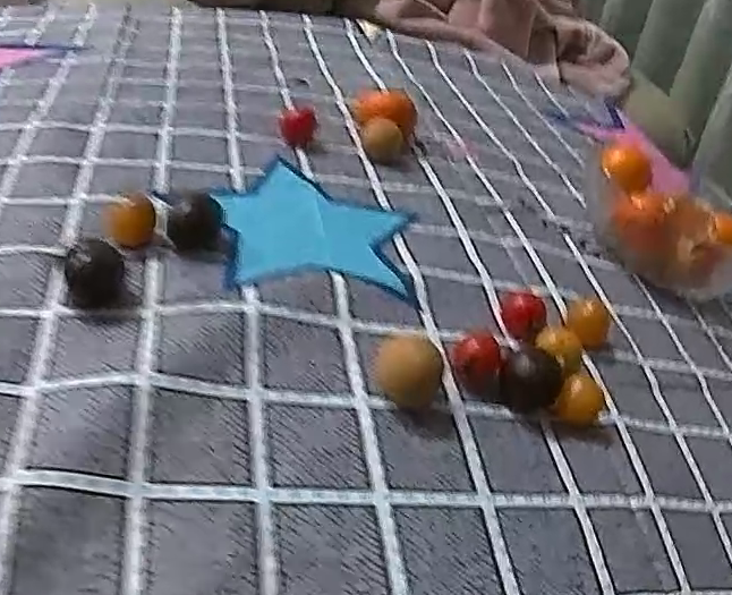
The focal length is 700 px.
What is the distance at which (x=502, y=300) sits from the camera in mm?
321

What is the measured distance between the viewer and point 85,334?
24.8cm

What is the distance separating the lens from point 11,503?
0.591 feet

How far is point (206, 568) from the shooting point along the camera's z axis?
0.185 metres

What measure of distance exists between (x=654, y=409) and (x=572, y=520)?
0.319 ft

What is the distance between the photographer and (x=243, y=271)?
0.984 feet

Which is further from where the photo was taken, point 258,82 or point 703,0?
point 703,0

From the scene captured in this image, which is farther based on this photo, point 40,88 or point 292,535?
point 40,88

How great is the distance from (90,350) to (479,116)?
407 mm

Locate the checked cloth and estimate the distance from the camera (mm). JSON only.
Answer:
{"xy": [347, 515], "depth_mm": 214}

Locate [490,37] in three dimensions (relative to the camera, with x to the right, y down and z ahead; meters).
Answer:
(0.191, -0.390, 0.980)

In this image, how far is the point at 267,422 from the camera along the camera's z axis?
23.6 cm

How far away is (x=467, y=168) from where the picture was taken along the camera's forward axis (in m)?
0.455

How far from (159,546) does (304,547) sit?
1.73 inches

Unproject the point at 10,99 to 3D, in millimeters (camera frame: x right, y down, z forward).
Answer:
(-220, -143, 406)

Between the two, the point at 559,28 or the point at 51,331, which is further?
the point at 559,28

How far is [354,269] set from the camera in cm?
32.3

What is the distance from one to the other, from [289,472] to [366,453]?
0.098 feet
